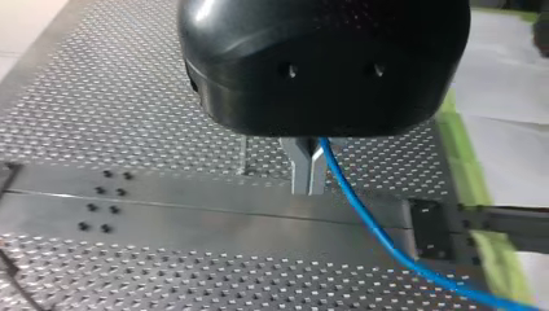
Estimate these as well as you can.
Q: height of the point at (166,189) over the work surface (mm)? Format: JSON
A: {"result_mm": 0}
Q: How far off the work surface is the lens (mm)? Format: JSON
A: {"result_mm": 468}
